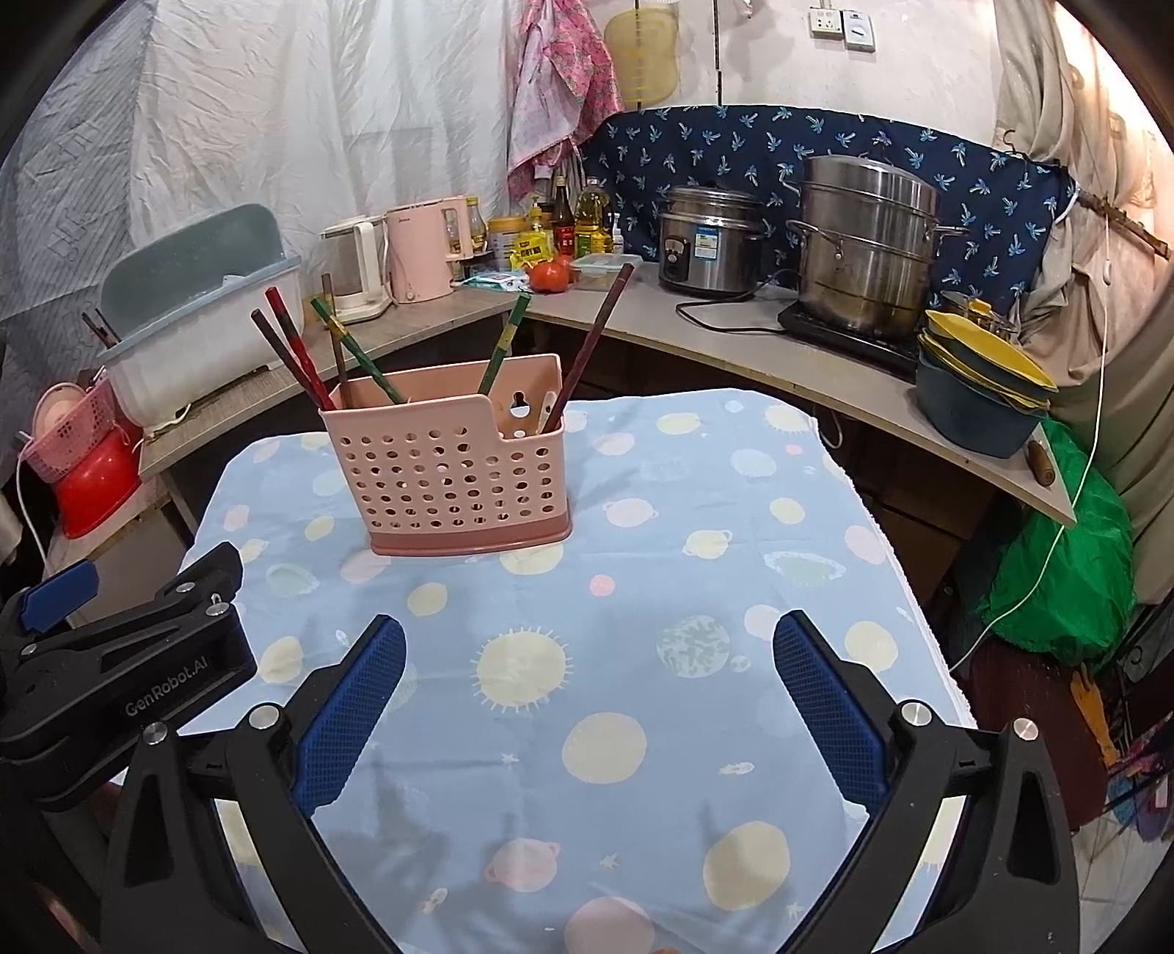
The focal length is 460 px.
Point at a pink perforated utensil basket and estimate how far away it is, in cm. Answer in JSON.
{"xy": [442, 478], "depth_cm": 33.5}
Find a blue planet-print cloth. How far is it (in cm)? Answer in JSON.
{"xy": [588, 766], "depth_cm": 23.8}
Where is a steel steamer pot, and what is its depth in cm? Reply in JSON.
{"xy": [870, 230], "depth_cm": 55.1}
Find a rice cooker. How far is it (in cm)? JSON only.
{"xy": [711, 230], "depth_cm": 83.4}
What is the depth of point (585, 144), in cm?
116.2
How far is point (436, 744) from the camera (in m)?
0.248
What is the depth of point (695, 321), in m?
0.792
